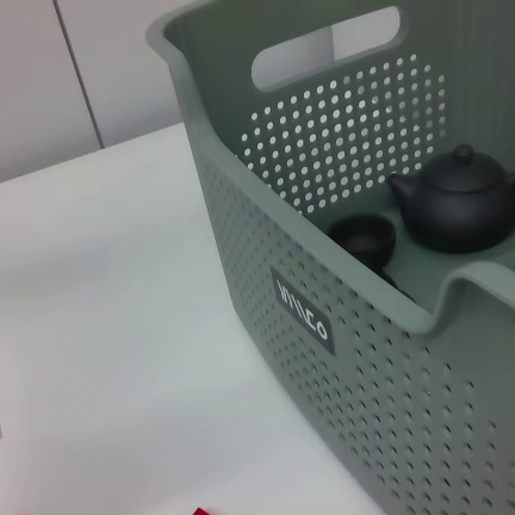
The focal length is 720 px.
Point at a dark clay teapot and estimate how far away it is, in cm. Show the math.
Position in the image: (464, 197)
Edge pixels: (457, 148), (498, 244)
Size in the image = sqrt((498 - 457)**2 + (244 - 148)**2) = 104 px
Real size ~ 7.3 cm
Distance from the camera = focal length * real size / size in the image = 720 * 7.3 / 104 = 50.5 cm
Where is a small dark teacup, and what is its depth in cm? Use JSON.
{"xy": [363, 239], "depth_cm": 51.0}
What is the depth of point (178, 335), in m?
0.491
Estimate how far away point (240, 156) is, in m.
0.471
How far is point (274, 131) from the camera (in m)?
0.477
